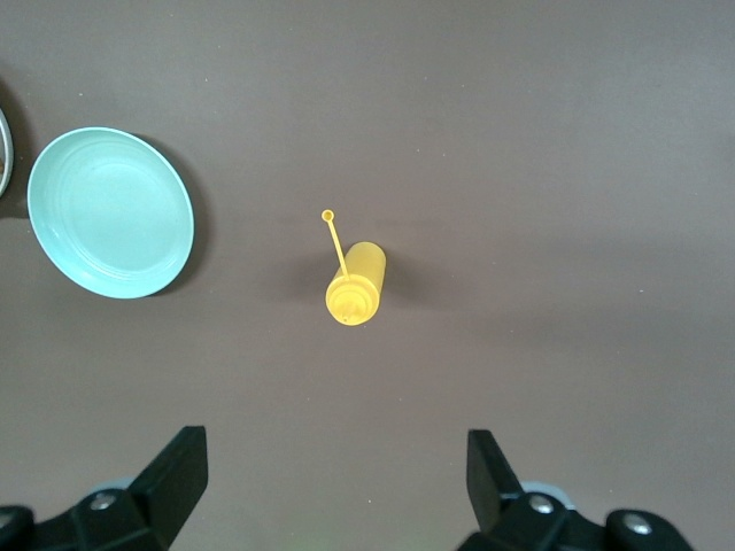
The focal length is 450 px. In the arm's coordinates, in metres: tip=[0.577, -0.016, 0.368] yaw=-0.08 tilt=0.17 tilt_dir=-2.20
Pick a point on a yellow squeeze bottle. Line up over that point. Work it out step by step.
Yellow squeeze bottle: pixel (353, 292)
Going straight down, the gripper lands at: (384, 251)
Error right in the image ≈ -0.020 m
Error up in the image ≈ -0.010 m
Image right, in the arm's axes = (cos(yaw), sin(yaw)) = (cos(-0.08), sin(-0.08)) = (0.997, -0.080)
Image up, in the arm's axes = (-sin(yaw), cos(yaw)) = (0.080, 0.997)
Move = error right · image right + error up · image up = -0.020 · (0.997, -0.080) + (-0.010) · (0.080, 0.997) = (-0.021, -0.008) m
Target = tip + move = (0.577, -0.016) + (-0.021, -0.008) = (0.556, -0.024) m
Distance to move = √((-0.021)² + (-0.008)²) = 0.022 m
Lined up to begin with (within 0.02 m)? 0.022 ≥ 0.02, so no
